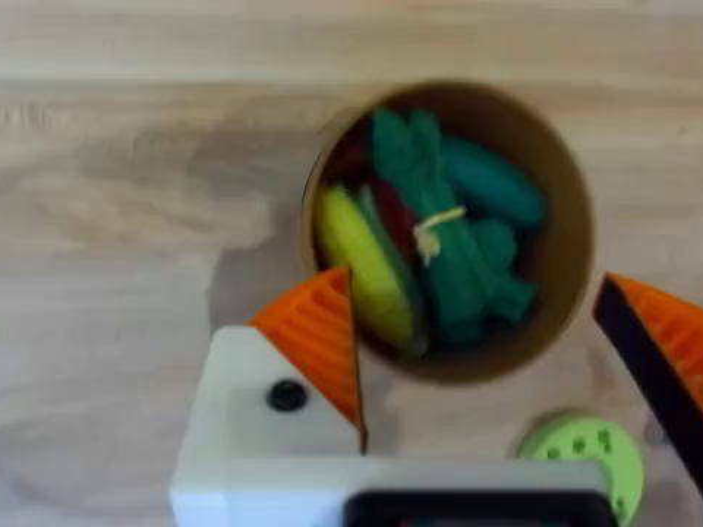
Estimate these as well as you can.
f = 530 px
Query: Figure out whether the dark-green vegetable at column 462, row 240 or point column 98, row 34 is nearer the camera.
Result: dark-green vegetable at column 462, row 240
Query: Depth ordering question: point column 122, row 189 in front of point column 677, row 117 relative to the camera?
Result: Yes.
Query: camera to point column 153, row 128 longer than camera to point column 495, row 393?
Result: No.
